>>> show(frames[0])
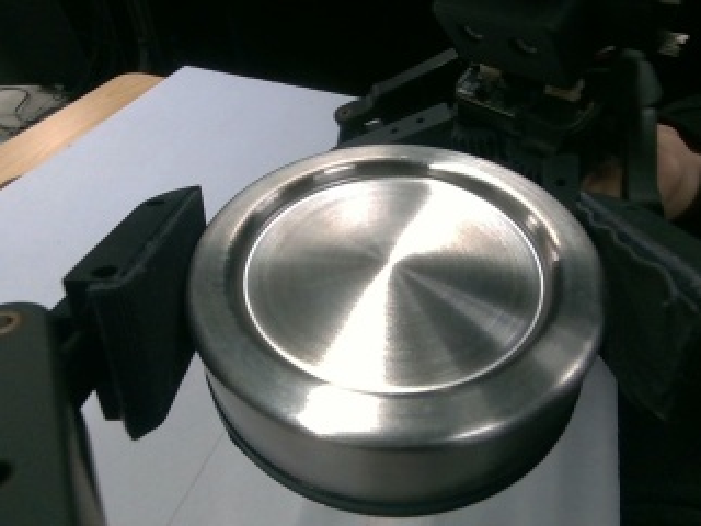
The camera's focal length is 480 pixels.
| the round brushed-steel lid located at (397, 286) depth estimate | 88 millimeters |
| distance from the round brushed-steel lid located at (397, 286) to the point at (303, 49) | 1144 millimeters |
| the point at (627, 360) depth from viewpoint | 86 millimeters |
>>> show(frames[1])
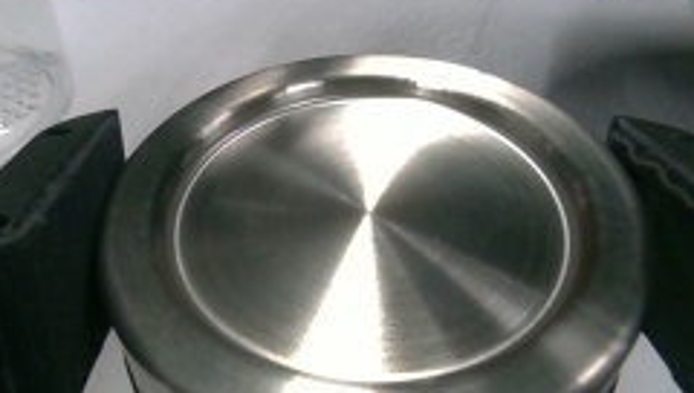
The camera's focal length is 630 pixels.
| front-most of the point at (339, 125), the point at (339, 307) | the point at (339, 307) |
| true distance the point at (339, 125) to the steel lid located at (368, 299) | 34 millimeters |
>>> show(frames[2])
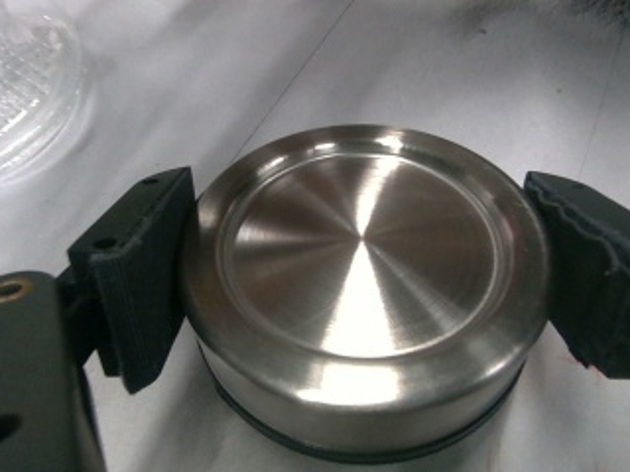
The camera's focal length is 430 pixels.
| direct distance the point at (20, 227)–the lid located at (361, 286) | 98 millimeters |
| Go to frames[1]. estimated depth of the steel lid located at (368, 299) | 83 millimeters |
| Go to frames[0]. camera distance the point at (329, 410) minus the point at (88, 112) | -487 millimeters |
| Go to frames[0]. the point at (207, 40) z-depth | 1266 millimeters |
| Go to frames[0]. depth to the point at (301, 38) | 1094 millimeters |
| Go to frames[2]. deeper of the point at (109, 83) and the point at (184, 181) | the point at (109, 83) |
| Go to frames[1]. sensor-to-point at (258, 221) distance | 92 millimeters |
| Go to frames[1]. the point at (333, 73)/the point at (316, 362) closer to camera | the point at (316, 362) |
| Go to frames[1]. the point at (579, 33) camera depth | 309 millimeters |
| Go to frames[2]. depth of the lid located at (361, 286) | 76 millimeters |
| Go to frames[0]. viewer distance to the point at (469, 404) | 69 millimeters |
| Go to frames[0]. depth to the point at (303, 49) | 1109 millimeters |
